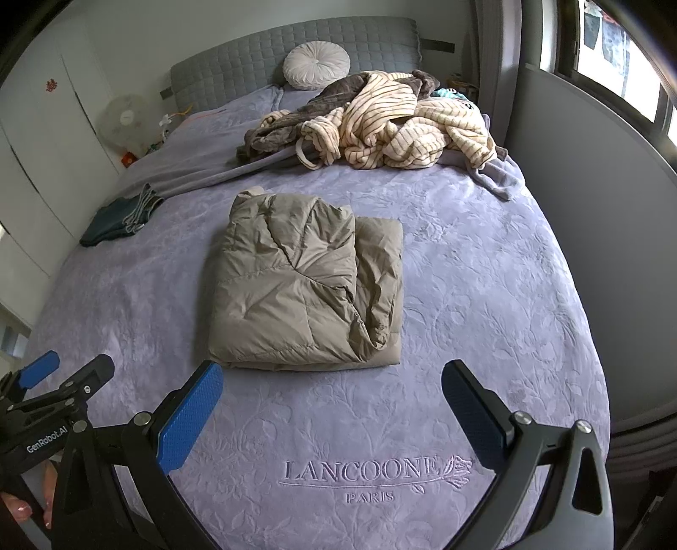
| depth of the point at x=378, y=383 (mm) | 345 |
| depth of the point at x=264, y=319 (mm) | 317 |
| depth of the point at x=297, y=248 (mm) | 368 |
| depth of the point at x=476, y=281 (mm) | 409 |
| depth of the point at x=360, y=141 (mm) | 616 |
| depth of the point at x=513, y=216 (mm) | 468 |
